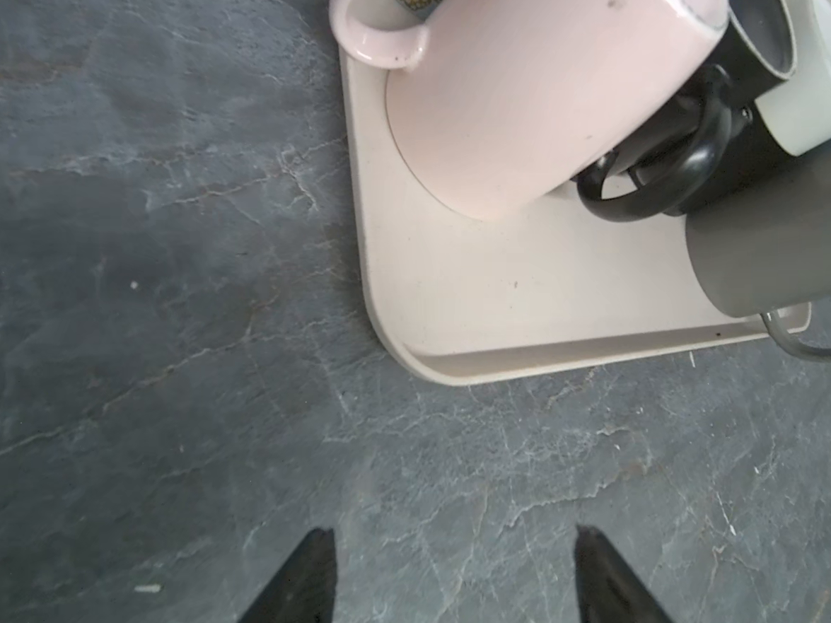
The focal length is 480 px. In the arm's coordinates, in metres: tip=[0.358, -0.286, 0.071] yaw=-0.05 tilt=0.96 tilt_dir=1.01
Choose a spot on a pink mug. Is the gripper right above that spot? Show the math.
Pink mug: pixel (547, 44)
Spot straight below the gripper: (327, 519)
Offset right in the picture ≈ 0.025 m
Offset up in the picture ≈ 0.121 m
Picture right, in the arm's axes = (cos(yaw), sin(yaw)) = (cos(-0.05), sin(-0.05)) = (0.999, -0.050)
Picture up, in the arm's axes = (-sin(yaw), cos(yaw)) = (0.050, 0.999)
Move = offset right · picture right + offset up · picture up = 0.025 · (0.999, -0.050) + 0.121 · (0.050, 0.999) = (0.031, 0.120) m
Goal = tip + move = (0.358, -0.286) + (0.031, 0.120) = (0.389, -0.166) m
Distance to move = √(0.031² + 0.120²) = 0.124 m
Lined up (within 0.02 m)? 0.124 ≥ 0.02, so no
